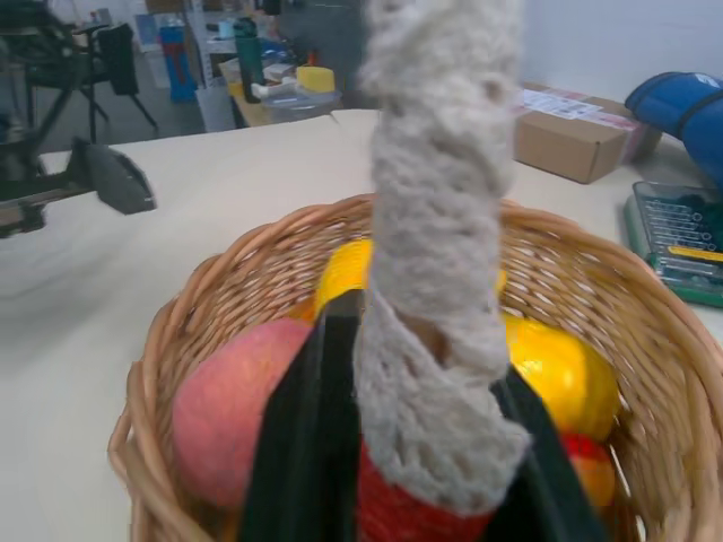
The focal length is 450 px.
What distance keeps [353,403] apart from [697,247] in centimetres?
39.9

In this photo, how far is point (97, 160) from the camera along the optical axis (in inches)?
8.21

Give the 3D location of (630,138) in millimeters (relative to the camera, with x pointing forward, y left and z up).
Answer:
(506, -316, 152)

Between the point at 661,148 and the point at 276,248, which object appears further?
the point at 661,148

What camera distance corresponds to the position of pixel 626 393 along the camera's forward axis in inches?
7.62

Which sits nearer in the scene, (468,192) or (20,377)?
(468,192)

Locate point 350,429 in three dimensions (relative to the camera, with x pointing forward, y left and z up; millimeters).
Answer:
(64, 1, -23)

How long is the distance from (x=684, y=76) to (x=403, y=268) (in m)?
0.605

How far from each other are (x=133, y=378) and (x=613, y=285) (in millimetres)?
209

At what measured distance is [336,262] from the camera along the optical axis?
211 millimetres

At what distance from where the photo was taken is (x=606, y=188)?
486 millimetres

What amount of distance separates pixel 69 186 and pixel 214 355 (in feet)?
0.423

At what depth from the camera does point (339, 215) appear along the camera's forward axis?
0.232 m

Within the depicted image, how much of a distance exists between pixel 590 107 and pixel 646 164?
9.9cm

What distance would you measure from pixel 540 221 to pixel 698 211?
272 millimetres

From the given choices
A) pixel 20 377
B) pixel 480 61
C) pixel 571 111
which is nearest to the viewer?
pixel 480 61

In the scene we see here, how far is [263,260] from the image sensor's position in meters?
0.215

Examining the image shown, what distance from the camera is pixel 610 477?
0.176m

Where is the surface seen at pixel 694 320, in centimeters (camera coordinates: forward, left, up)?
(16.9, -13.0, -1.9)

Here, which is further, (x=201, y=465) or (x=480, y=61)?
(x=201, y=465)

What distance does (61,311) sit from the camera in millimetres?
323

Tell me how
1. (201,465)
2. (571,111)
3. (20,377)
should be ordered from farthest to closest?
(571,111)
(20,377)
(201,465)

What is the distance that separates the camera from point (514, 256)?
0.796 feet
